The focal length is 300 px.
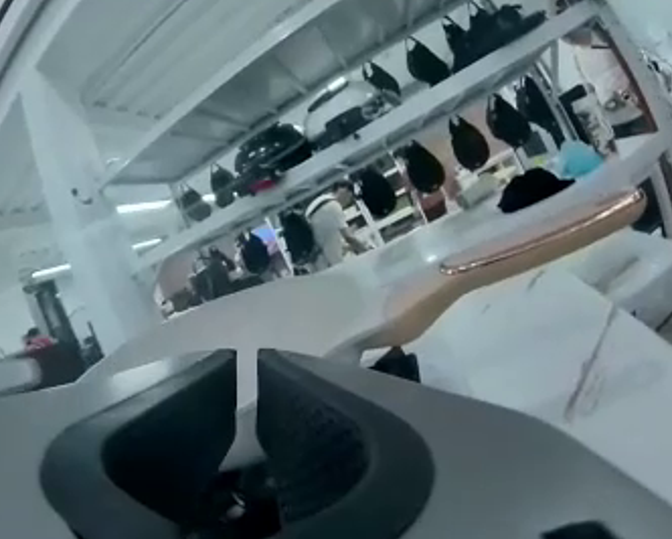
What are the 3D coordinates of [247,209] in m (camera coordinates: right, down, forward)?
(-0.284, -0.190, 0.959)

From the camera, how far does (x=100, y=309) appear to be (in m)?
1.126

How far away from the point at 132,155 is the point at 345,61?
3.538 ft

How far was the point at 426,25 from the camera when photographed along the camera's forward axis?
1195 millimetres

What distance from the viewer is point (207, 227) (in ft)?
3.299

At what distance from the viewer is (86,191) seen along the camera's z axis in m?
1.064

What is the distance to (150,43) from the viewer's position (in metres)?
1.508

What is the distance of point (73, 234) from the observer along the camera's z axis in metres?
1.055

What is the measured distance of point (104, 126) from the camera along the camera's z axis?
72.88 inches

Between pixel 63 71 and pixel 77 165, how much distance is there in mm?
658

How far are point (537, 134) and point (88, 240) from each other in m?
2.332

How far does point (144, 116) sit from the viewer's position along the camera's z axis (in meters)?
2.304

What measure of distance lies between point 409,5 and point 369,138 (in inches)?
30.59

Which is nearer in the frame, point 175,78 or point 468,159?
point 468,159

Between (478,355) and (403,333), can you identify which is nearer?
(403,333)

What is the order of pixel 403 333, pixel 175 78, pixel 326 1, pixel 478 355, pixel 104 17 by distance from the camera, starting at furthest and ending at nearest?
pixel 175 78 > pixel 104 17 > pixel 326 1 > pixel 478 355 > pixel 403 333

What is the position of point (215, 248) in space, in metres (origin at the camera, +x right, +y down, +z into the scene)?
(-0.713, -0.110, 1.742)
